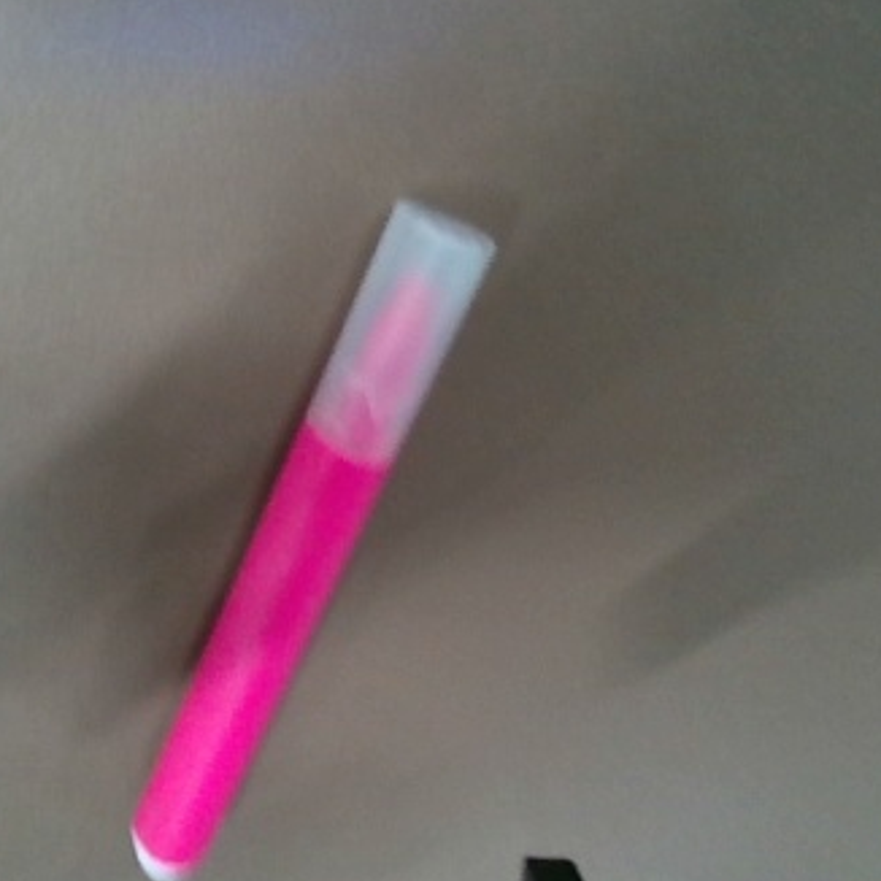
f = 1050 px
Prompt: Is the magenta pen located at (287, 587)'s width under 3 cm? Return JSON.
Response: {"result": true}

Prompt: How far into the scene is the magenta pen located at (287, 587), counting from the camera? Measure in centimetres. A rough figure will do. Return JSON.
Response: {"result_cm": 18}

